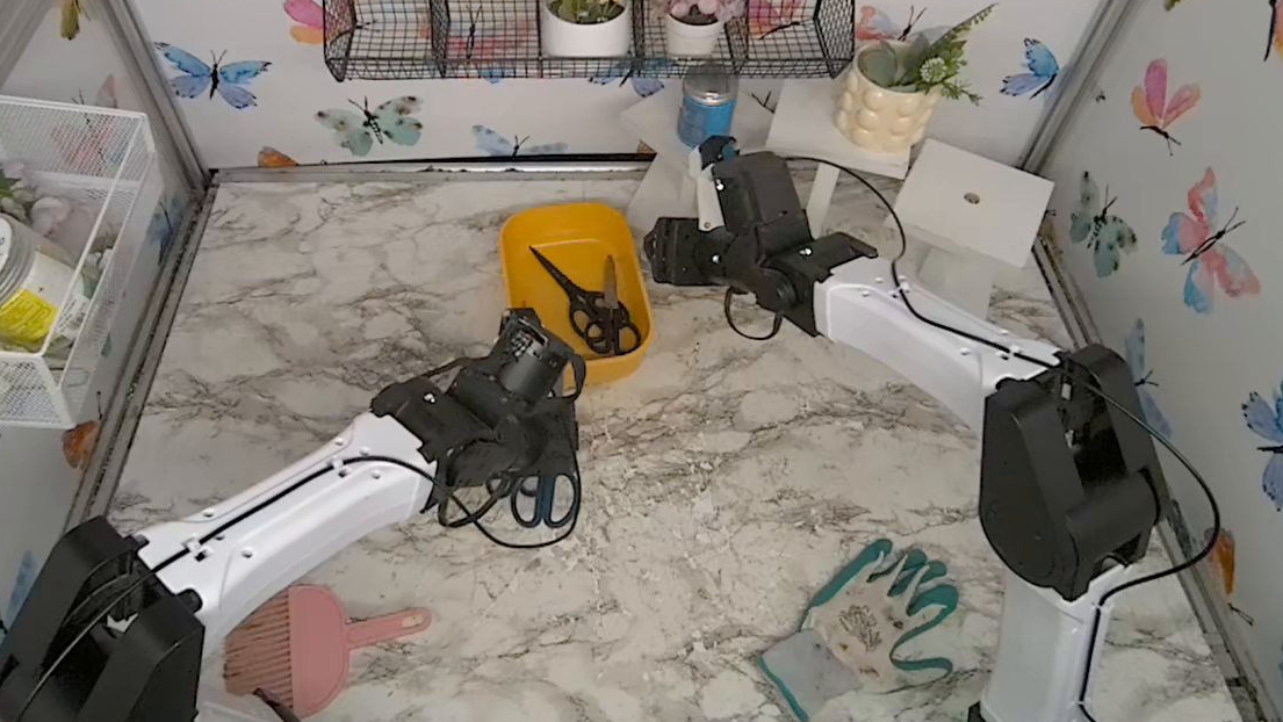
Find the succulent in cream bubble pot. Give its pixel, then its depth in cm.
(891, 91), 87.8 cm
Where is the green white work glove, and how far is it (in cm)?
(850, 636), 82.8 cm
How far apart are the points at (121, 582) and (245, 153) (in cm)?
87.5
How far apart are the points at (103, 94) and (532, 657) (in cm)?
81.3
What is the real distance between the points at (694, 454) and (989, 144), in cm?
64.5
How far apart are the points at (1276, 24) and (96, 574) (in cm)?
105.9
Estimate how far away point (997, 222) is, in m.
0.977
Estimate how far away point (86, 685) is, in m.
0.443
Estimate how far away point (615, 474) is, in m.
0.951
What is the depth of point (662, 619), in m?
0.856
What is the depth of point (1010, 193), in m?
1.001
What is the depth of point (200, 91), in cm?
116.9
